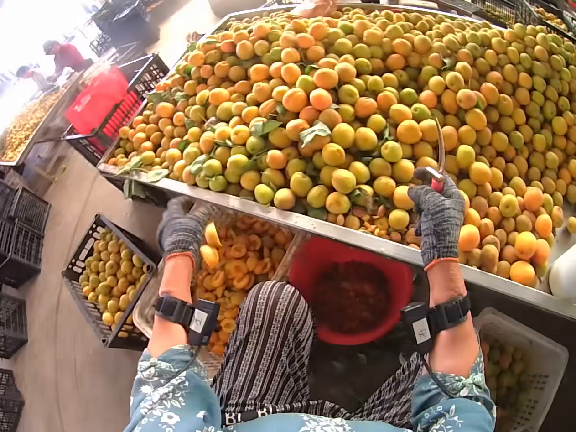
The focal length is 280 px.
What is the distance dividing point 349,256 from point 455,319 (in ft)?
1.754

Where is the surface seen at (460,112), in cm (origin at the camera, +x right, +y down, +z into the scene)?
(41.5, -24.0, 53.8)

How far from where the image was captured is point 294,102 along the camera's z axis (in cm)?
56.7

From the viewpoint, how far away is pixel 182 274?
39.0 centimetres

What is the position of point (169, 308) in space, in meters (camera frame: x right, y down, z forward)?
(-0.166, 0.132, 0.358)

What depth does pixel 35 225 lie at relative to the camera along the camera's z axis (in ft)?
4.783

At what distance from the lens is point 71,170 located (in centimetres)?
177.9

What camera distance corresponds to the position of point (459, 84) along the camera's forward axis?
1.697 ft

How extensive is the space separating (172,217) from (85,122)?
2.526 feet

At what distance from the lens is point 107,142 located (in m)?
0.891

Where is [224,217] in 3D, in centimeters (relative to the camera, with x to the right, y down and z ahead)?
(-22.4, 0.4, 97.5)

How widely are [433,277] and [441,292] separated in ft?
0.078

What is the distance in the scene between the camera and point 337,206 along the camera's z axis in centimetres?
50.8

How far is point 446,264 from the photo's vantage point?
31.5cm

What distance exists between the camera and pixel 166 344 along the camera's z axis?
34.0cm

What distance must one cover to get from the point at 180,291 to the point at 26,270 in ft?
6.352

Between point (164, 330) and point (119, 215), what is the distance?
1.218 metres
